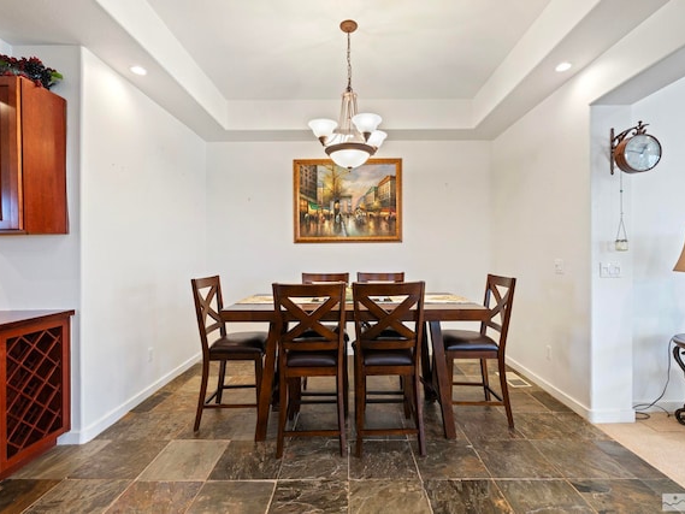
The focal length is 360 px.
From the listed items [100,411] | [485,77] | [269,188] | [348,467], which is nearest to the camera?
[348,467]

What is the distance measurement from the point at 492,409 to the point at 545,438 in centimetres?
49

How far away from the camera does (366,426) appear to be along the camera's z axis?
2539 millimetres

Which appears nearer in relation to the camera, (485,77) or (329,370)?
(329,370)

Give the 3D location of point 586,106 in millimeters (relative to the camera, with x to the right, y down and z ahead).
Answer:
(1808, -1112, 2606)

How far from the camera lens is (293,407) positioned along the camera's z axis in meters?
2.62

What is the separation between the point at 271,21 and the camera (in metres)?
2.61

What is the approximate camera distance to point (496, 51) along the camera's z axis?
2960 mm

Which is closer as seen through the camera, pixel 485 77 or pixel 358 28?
pixel 358 28

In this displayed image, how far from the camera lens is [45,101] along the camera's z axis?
2.23 m

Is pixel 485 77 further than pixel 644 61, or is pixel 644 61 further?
pixel 485 77

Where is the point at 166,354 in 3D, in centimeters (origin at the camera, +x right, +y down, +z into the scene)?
(-168, 93, 346)

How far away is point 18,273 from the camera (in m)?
2.39

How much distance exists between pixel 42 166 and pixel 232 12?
160 cm

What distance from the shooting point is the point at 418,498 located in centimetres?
178

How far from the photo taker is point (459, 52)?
9.79 feet

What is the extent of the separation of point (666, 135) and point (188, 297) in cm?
452

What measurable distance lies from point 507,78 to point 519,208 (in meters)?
1.26

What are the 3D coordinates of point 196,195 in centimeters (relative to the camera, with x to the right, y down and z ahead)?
(-168, -71, 418)

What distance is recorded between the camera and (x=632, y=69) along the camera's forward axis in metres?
2.21

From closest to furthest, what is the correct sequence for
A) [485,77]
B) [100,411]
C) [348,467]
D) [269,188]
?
[348,467]
[100,411]
[485,77]
[269,188]

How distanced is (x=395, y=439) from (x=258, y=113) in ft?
11.4

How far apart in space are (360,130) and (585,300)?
2134 millimetres
